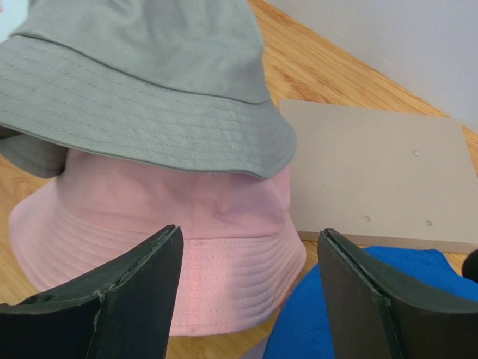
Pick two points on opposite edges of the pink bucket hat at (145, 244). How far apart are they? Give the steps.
True span ~ 22.7 cm
Edge pixels: (10, 233), (304, 257)
Span in the image = sqrt((304 - 10)**2 + (257 - 233)**2) = 295 px
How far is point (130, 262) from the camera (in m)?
0.103
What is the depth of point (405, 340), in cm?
6.4
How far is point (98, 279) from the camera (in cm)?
9.0
